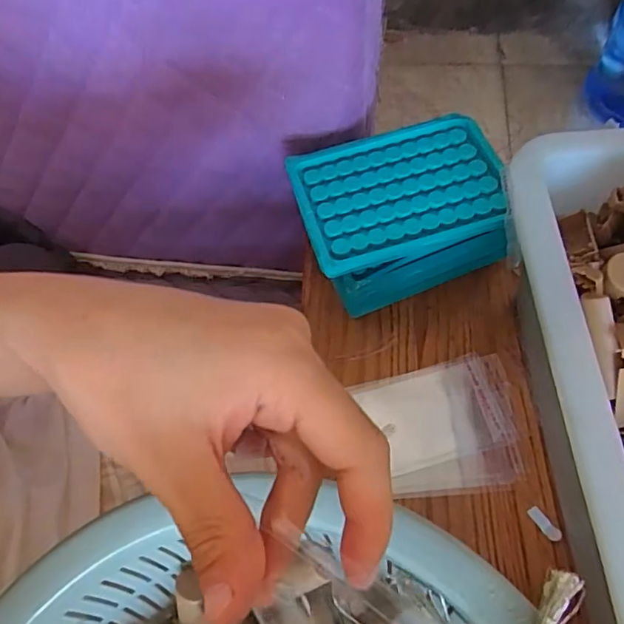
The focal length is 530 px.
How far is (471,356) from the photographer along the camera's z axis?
1.198 ft

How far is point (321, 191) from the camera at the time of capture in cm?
34.4

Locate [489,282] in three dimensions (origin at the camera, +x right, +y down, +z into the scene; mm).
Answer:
(130, -21, 387)

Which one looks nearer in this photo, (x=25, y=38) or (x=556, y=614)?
(x=556, y=614)

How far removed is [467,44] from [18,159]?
107.9cm

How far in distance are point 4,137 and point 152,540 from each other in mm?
346

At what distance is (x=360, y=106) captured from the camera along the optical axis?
37.0cm

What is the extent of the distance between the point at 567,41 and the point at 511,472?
1191 mm

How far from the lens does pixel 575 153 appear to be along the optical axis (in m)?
0.284

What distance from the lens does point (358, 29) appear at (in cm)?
33.0

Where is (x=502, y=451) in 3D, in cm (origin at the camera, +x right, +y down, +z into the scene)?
(12.1, 8.9, 33.6)

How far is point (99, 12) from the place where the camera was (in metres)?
0.327

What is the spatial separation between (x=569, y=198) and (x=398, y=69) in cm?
107.7

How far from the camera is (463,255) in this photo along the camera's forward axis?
1.182 ft

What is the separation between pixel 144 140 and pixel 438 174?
0.722 ft

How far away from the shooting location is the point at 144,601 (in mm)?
272

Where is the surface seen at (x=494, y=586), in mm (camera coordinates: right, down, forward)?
(68, 101, 195)

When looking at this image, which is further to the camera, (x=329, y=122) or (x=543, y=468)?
(x=329, y=122)

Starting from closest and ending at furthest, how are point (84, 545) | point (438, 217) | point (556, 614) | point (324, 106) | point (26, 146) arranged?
point (556, 614)
point (84, 545)
point (438, 217)
point (324, 106)
point (26, 146)

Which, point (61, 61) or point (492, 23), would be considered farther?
point (492, 23)

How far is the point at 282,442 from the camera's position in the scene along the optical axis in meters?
0.152

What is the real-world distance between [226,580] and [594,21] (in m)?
1.412

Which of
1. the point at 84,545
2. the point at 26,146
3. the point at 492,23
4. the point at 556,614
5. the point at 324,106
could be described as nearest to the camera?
the point at 556,614
